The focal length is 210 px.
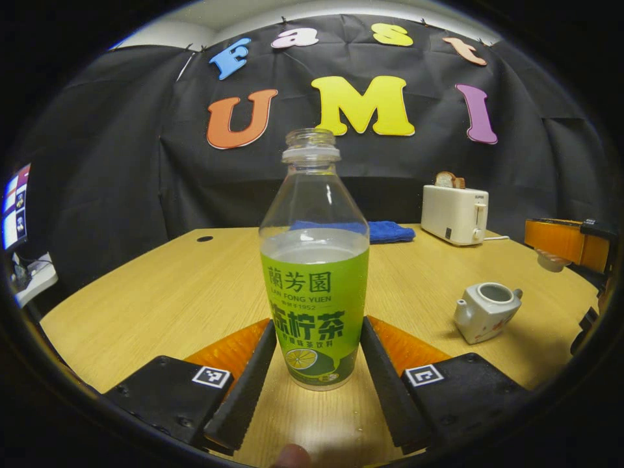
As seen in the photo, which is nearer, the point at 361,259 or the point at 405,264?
the point at 361,259

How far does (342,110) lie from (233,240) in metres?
0.584

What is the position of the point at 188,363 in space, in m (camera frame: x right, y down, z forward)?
(-0.060, 0.070, 0.067)

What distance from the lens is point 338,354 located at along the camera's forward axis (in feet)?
0.360

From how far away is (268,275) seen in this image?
105 millimetres

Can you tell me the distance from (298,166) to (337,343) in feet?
0.375

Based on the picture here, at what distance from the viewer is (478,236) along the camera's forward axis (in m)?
0.390

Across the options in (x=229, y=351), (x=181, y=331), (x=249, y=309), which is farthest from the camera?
(x=249, y=309)

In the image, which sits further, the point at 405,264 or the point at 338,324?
the point at 405,264

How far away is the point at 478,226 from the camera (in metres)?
0.387

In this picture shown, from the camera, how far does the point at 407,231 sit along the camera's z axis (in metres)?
0.478

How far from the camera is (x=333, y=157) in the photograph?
0.100m

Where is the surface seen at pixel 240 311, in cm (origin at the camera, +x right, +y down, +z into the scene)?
(-9.5, 11.4, 24.3)

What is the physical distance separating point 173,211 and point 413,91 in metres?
1.085

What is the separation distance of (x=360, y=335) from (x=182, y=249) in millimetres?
541

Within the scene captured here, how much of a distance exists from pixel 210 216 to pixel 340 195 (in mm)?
763

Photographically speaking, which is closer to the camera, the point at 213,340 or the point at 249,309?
the point at 213,340

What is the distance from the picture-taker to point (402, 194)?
626 mm

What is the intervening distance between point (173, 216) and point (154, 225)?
10.1 centimetres

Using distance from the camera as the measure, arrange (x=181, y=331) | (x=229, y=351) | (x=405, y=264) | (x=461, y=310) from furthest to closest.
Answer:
(x=405, y=264), (x=181, y=331), (x=461, y=310), (x=229, y=351)

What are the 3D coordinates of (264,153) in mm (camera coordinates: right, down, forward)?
(-163, -317, 656)

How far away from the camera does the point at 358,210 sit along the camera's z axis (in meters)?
0.106

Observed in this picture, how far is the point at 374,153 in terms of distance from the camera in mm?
596
